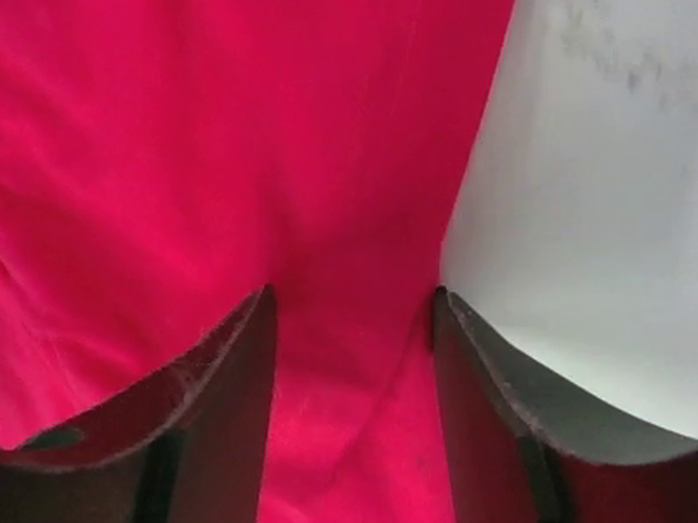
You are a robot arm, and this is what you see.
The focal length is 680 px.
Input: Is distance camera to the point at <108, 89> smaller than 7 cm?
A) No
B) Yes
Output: A
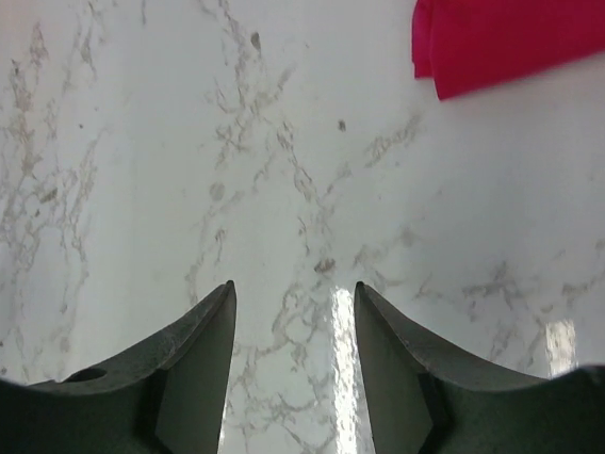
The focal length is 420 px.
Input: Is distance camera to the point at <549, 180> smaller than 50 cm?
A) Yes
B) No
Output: A
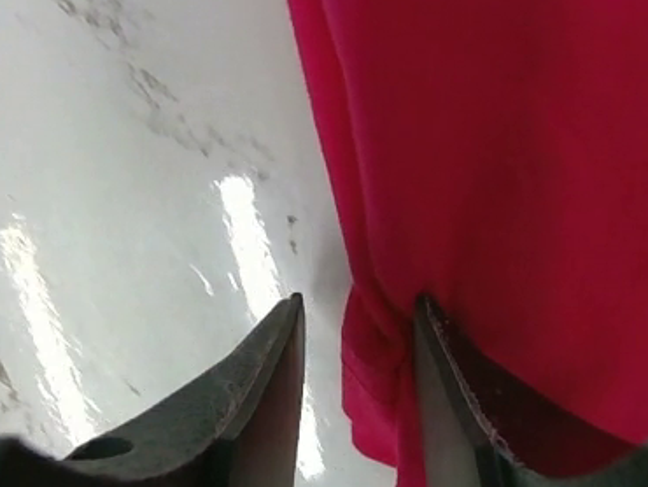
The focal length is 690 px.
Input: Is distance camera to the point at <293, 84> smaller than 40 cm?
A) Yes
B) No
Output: A
